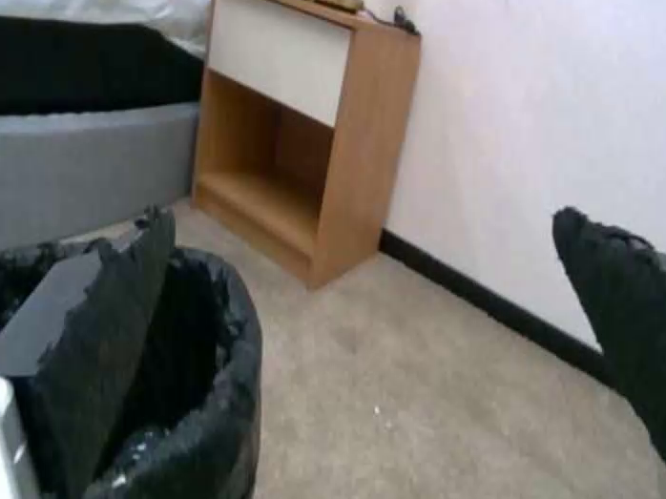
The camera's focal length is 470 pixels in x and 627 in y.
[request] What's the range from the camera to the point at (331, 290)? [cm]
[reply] 104.1 centimeters
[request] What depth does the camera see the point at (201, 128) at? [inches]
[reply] 44.2 inches
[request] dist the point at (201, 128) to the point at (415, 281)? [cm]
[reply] 60.3 centimeters
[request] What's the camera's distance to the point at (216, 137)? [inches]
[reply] 46.1 inches
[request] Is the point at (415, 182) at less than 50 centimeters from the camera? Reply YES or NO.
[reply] NO
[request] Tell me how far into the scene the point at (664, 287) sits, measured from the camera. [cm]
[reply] 8.8 centimeters
